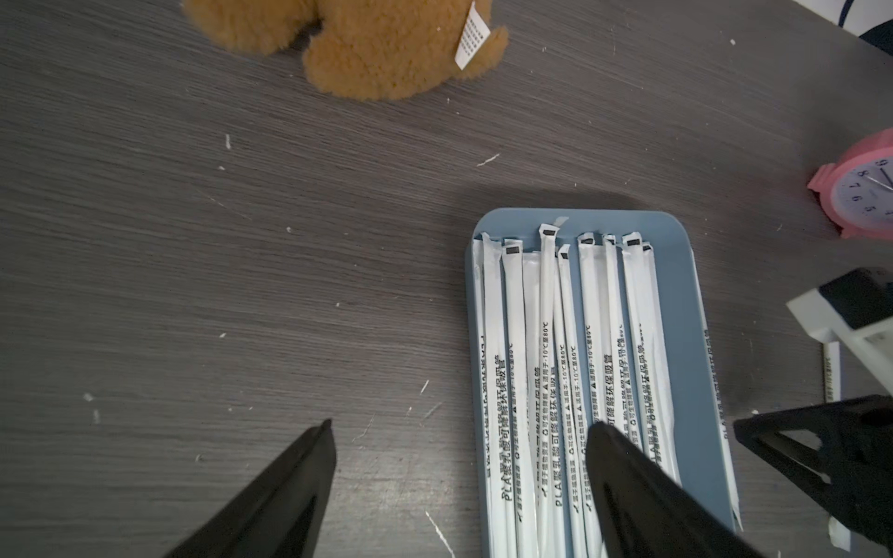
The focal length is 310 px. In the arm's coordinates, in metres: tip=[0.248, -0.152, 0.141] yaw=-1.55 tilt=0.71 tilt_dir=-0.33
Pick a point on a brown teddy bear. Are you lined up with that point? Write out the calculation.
Brown teddy bear: at (383, 51)
Where the gripper would land if it went straight down: (400, 384)
Gap right in the image ≈ -0.022 m
Gap up in the image ≈ 0.193 m
Image right, in the arm's axes = (cos(yaw), sin(yaw)) = (cos(-1.55), sin(-1.55)) = (0.021, -1.000)
Image up, in the arm's axes = (-sin(yaw), cos(yaw)) = (1.000, 0.021)
Move = gap right · image right + gap up · image up = -0.022 · (0.021, -1.000) + 0.193 · (1.000, 0.021) = (0.193, 0.026) m
New position = tip + move = (0.248, -0.152) + (0.193, 0.026) = (0.441, -0.126) m
Distance to move = √(0.193² + 0.026²) = 0.195 m
Lined up (within 0.02 m)? 0.195 ≥ 0.02, so no
